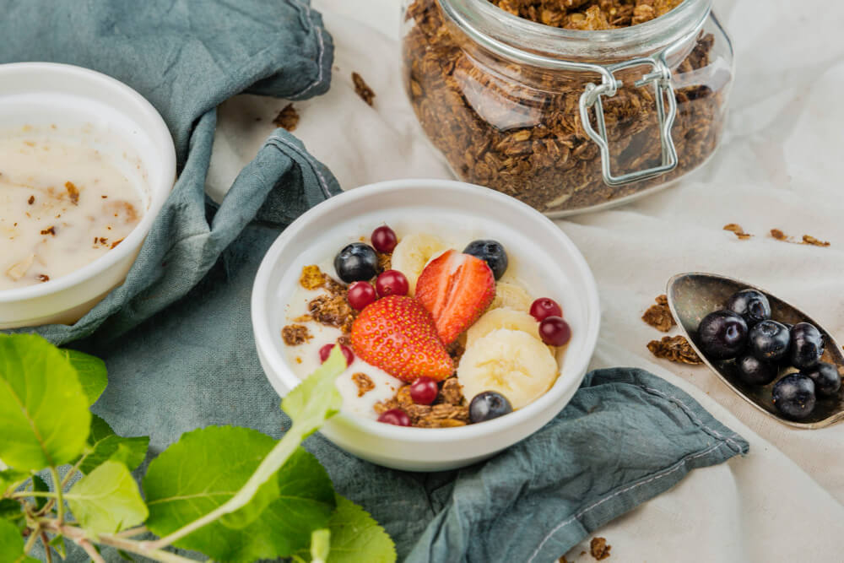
depth of the white ceramic bowl at (434, 210) ... 47.5 centimetres
range pixel (511, 1) to the metal clasp on jar at (662, 117) ... 7.7 centimetres
the red strawberry at (401, 339) camera distance ... 42.3 centimetres
distance camera to the metal clasp on jar ... 45.9 centimetres
the bowl of yogurt at (454, 347) z distance from camera ... 44.3 centimetres
distant one of pixel (374, 139), pixel (246, 364) ... pixel (374, 139)
the banana slice at (508, 366) depth estimate ... 41.9 centimetres
camera-to-pixel (380, 396) distance ... 42.2 centimetres
